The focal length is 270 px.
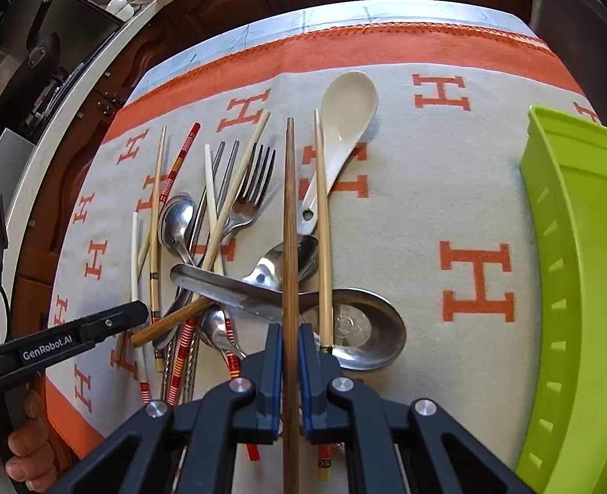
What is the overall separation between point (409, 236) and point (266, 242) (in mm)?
89

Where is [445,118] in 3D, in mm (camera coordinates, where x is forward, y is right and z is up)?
(163, 104, 94)

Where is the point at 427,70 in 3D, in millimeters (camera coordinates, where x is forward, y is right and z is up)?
(181, 109, 154)

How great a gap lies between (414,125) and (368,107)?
0.117 ft

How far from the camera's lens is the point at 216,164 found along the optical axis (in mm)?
212

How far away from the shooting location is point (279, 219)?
0.18 metres

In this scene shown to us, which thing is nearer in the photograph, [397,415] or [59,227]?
[397,415]

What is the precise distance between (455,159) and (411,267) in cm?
8.0

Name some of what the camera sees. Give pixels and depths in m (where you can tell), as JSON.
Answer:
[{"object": "orange-lettered cloth", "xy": [456, 186], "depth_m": 0.147}, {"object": "green tray", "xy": [580, 293]}, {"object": "dark brown chopstick", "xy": [290, 222], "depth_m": 0.141}]

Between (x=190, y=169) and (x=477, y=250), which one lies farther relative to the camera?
(x=190, y=169)

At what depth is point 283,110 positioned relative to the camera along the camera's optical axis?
8.25 inches

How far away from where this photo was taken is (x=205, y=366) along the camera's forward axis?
0.520 ft

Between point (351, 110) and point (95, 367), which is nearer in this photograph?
point (351, 110)

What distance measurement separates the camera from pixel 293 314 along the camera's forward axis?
0.389ft

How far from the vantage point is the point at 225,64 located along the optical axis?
0.27m

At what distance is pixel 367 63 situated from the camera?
0.20 metres

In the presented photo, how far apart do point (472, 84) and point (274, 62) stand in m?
0.20

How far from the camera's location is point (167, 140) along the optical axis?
0.25m
